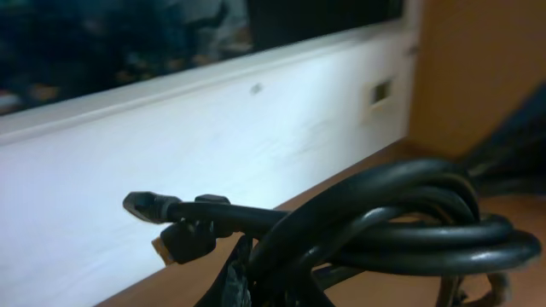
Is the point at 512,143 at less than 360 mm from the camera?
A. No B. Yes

B

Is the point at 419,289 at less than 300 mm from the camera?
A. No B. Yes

A

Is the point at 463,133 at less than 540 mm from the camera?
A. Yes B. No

B

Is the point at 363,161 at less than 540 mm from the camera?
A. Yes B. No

B

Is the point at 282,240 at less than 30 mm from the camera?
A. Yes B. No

B

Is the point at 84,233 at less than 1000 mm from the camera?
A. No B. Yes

B

